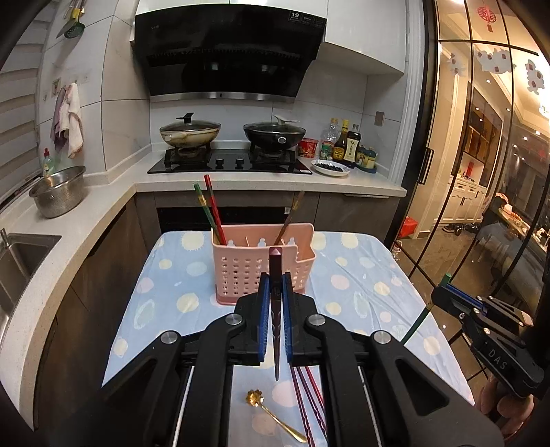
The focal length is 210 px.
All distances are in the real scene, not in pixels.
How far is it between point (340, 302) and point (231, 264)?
0.821ft

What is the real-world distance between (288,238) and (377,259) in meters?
0.32

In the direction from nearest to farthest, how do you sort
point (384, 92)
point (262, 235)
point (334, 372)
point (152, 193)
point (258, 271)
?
point (334, 372), point (258, 271), point (262, 235), point (152, 193), point (384, 92)

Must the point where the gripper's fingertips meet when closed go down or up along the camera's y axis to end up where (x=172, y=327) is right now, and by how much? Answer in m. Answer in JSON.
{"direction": "down", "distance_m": 0.153}

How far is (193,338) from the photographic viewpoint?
67 mm

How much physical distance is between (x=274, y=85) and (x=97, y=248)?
3.803 feet

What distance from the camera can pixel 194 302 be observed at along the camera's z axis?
0.38 m

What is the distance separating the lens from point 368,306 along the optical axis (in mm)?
413

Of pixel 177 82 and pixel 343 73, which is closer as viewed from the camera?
pixel 177 82

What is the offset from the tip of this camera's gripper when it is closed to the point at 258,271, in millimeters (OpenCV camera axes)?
(-28, 48, 224)

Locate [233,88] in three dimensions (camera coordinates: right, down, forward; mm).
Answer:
(-238, -771, 1021)

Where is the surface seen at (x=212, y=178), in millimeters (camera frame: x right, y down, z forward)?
(-249, -177, 798)

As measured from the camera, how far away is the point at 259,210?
35.71 inches

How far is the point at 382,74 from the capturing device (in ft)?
3.28

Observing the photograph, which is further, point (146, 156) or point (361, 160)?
point (361, 160)

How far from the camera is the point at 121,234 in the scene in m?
0.62

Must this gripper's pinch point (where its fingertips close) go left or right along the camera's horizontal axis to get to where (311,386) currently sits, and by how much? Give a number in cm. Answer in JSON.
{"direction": "right", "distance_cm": 5.7}

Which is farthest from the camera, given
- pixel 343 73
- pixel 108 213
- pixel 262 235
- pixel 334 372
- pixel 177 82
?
pixel 343 73

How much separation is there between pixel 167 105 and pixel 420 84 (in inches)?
58.01

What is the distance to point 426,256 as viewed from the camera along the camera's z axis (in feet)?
6.32

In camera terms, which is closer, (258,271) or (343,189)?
(258,271)

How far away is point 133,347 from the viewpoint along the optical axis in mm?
258

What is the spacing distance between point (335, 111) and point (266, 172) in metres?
0.80

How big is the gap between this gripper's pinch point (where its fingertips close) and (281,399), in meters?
0.25

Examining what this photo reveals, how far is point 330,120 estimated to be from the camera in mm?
1298

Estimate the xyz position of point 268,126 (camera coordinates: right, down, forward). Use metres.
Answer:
(-0.035, -0.482, 0.975)

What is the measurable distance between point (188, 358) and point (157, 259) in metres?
0.47
